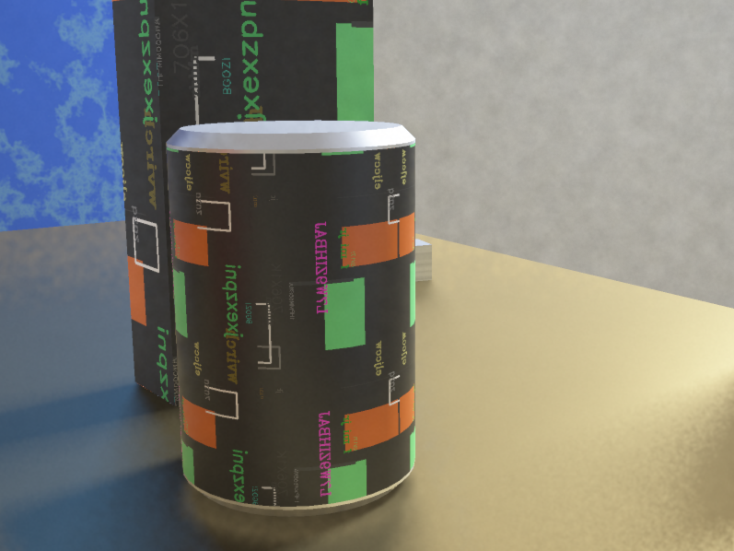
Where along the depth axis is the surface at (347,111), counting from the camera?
40.4 centimeters.
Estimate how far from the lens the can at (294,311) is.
27.0 centimeters.
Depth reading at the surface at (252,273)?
26.9 centimeters.
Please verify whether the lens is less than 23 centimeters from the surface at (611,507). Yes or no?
No.
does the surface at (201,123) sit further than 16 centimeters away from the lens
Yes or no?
Yes.
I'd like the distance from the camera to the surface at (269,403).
27.5 centimeters.
